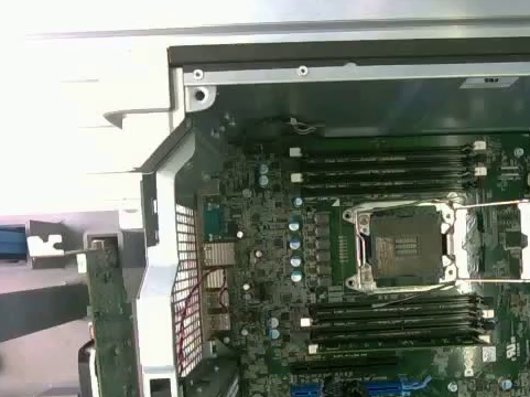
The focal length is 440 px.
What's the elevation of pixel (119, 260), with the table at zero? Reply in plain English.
Relative to the table, the height of pixel (119, 260) is 3.8 centimetres.

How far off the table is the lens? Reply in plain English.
The lens's height over the table is 37.0 centimetres.

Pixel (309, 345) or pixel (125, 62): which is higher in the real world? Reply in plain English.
The one that's higher is pixel (125, 62).

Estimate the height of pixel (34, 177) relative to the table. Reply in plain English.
Relative to the table, the height of pixel (34, 177) is 0.0 centimetres.

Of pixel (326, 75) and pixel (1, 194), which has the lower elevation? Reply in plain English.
The one that's lower is pixel (1, 194).

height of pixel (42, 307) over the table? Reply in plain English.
Measured up from the table, pixel (42, 307) is at 5.7 centimetres.

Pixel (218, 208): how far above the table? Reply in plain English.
Measured up from the table, pixel (218, 208) is at 1.7 centimetres.

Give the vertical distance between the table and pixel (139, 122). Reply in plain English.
Measured up from the table, pixel (139, 122) is at 16.1 centimetres.

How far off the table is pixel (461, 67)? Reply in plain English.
Relative to the table, the height of pixel (461, 67) is 16.2 centimetres.

